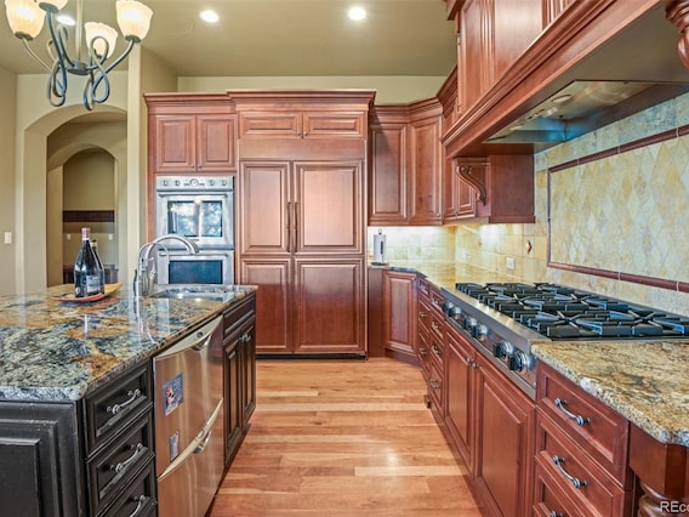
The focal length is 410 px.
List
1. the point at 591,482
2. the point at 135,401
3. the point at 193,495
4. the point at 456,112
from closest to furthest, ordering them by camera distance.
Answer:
the point at 591,482 → the point at 135,401 → the point at 193,495 → the point at 456,112

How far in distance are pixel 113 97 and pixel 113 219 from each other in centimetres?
433

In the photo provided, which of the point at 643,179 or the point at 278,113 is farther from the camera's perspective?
the point at 278,113

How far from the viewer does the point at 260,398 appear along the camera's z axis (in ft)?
10.2

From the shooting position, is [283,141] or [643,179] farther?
[283,141]

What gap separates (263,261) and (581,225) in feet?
8.95

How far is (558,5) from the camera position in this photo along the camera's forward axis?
1272 mm

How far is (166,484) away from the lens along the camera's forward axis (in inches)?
54.1

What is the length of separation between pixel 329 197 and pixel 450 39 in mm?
1822

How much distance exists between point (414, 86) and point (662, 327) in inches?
158

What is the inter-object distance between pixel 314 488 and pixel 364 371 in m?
1.72

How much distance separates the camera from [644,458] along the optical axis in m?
0.76

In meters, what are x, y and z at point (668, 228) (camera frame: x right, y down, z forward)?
(1.19, -0.11, 1.51)

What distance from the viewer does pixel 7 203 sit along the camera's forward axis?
4.62m

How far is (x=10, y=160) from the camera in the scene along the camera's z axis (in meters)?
4.63

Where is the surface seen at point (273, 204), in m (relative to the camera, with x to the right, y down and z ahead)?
(-0.67, -0.51, 3.94)

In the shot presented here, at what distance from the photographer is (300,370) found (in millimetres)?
3737

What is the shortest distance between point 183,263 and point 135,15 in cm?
227

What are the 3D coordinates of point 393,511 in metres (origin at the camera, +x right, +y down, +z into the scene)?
(0.22, 1.13, 1.85)

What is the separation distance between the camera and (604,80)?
1342mm

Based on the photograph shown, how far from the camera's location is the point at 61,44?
88.4 inches

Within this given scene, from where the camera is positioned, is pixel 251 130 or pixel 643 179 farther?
pixel 251 130

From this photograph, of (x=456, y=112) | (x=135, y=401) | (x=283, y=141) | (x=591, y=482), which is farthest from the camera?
(x=283, y=141)
